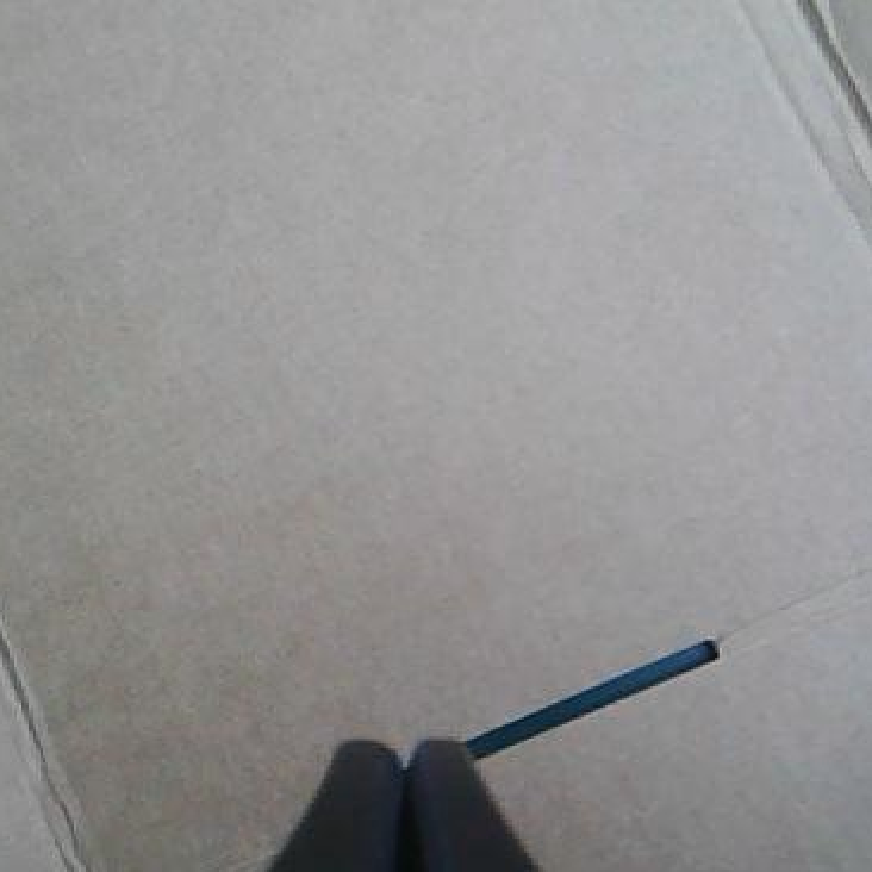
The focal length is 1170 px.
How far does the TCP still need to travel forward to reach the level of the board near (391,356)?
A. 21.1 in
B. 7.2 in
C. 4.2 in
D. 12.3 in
C

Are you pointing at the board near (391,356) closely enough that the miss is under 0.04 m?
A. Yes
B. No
A

